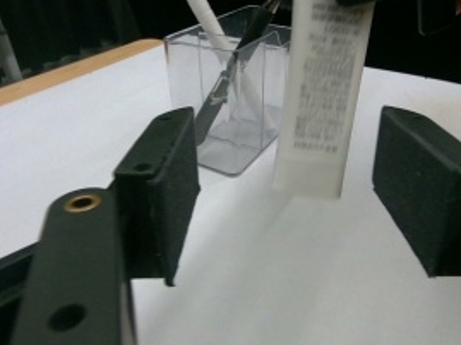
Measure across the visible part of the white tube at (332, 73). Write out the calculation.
Actual size ≈ 2.1 cm
Opposite edges: (289, 69), (361, 76)
Size in the image = sqrt((361 - 289)^2 + (76 - 69)^2) = 72 px
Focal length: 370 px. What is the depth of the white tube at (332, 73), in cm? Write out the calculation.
Distance from the camera = focal length * actual size / size in the image = 370 * 2.1 / 72 = 10.8 cm
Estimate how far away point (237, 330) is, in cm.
18.7
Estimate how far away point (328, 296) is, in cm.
20.5
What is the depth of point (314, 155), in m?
0.113
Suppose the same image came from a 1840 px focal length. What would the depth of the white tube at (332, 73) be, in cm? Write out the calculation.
Distance from the camera = focal length * actual size / size in the image = 1840 * 2.1 / 72 = 53.7 cm
